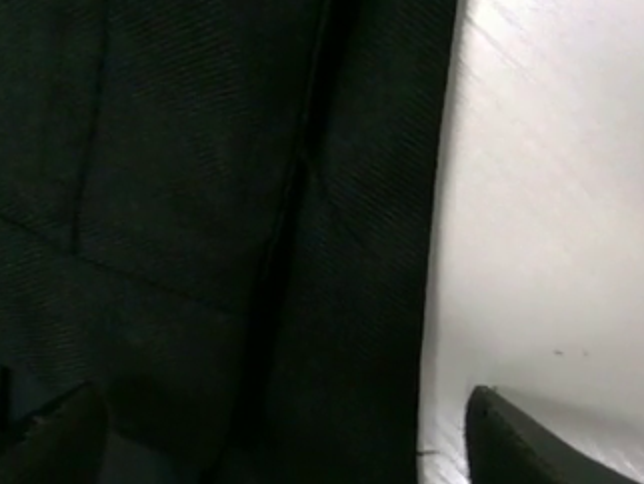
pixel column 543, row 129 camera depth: 13.5 cm
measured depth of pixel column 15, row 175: 15.4 cm
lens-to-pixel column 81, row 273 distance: 15.5 cm
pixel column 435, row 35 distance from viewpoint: 13.4 cm
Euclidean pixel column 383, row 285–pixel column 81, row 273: 6.0 cm
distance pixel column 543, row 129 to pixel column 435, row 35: 2.4 cm
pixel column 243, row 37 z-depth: 13.5 cm
